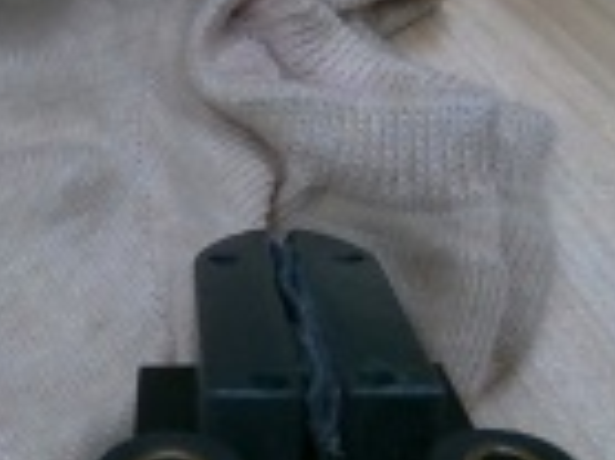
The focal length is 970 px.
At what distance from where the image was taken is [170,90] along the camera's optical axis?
0.397 feet

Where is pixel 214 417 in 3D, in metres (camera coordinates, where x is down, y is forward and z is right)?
(0.013, 0.065, -0.006)

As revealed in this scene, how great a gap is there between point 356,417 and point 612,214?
0.075 meters

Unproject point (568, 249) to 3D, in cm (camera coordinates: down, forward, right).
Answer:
(0.3, 12.6, 3.2)

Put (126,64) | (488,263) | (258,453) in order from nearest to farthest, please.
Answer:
(258,453) < (488,263) < (126,64)

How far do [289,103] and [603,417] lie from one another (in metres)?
0.051

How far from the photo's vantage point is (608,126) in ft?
0.443

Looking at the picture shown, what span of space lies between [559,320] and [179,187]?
0.049m

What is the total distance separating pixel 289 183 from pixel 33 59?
46 mm

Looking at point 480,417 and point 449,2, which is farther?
point 449,2

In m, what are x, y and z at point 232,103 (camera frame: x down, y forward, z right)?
(-0.014, 0.108, -0.009)

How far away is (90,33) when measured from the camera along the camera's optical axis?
0.131 metres

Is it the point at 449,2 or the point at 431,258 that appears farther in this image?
the point at 449,2

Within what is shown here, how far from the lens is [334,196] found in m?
0.106

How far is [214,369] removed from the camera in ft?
0.221

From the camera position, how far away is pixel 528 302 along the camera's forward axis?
11.4 centimetres

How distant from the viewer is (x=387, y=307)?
7.6cm

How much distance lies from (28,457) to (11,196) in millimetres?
33

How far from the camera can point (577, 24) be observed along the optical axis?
5.66 inches

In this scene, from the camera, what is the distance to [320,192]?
10.6cm

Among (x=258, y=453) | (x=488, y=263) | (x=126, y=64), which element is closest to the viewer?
(x=258, y=453)

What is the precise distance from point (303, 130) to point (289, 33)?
0.021 meters

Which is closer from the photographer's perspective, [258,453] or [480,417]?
[258,453]
